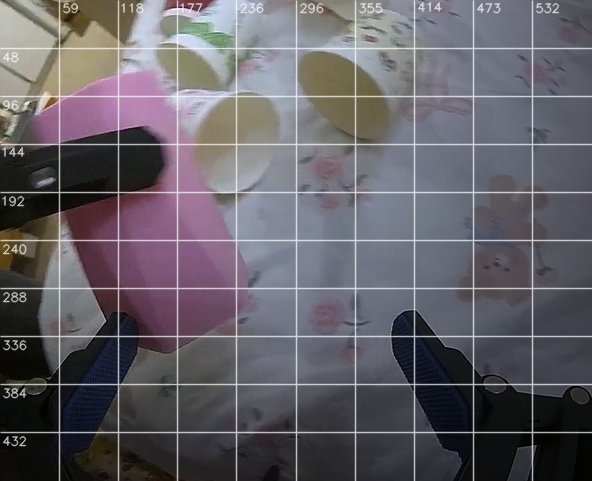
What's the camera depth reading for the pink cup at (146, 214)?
10cm
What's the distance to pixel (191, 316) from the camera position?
11cm
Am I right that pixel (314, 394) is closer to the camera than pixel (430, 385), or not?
nope
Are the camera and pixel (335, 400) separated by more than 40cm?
nope
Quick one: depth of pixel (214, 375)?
20cm
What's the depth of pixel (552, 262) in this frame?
15cm
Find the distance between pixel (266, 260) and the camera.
22cm
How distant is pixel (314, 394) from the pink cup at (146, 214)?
13cm
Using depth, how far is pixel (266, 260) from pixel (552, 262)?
18cm
